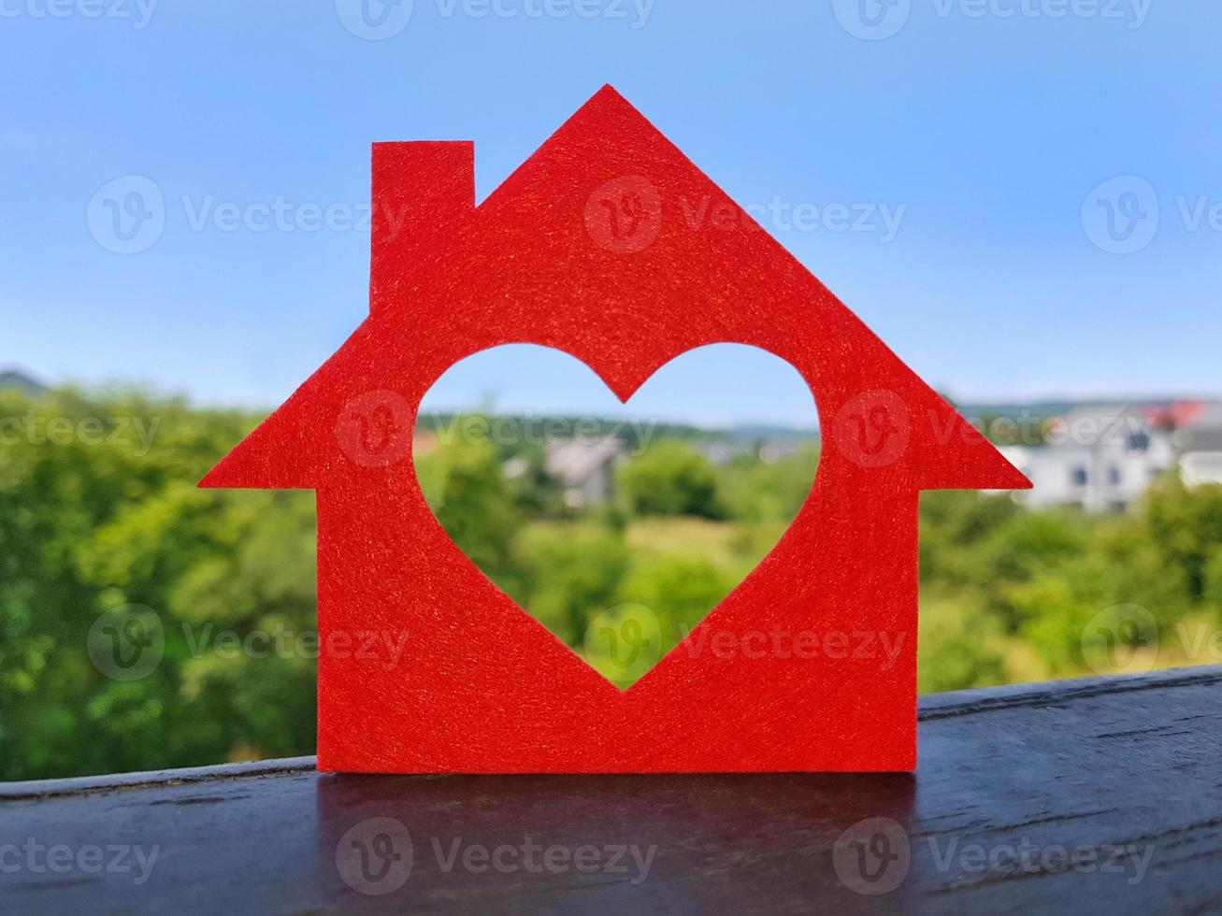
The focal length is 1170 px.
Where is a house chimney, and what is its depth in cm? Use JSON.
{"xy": [414, 207], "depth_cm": 14.7}
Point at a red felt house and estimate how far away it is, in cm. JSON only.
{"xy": [622, 319], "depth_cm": 14.6}
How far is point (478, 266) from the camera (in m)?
0.15
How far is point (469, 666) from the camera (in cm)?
14.6
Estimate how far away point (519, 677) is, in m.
0.15
